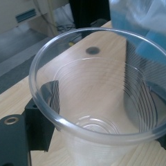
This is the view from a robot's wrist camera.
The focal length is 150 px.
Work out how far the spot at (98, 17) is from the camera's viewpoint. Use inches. 65.6 in.
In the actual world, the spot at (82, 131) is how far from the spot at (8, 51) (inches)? 74.9 in.
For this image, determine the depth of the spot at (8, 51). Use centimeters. 171.5 cm.
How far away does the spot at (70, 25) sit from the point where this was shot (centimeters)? 192.6 cm.
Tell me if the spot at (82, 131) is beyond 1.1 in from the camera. Yes.
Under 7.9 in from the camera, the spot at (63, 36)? Yes.
